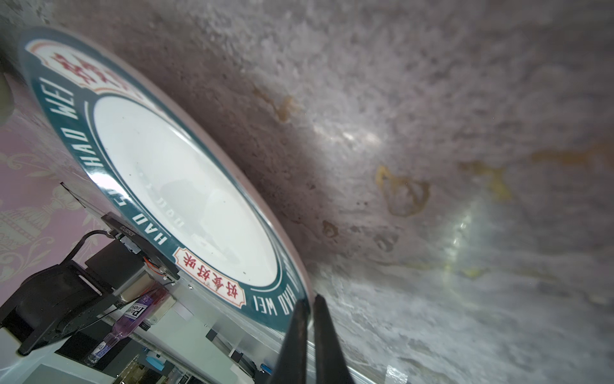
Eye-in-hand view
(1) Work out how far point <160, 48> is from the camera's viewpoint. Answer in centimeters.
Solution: About 7.3 centimeters from the camera.
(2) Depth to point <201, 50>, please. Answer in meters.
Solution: Point <201, 50> sits about 0.065 meters away.
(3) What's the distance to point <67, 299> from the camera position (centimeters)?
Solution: Close to 29.8 centimeters.
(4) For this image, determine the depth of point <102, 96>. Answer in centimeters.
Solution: Close to 9.6 centimeters.
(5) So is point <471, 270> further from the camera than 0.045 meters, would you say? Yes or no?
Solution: yes
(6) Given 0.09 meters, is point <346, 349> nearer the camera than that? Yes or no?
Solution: no
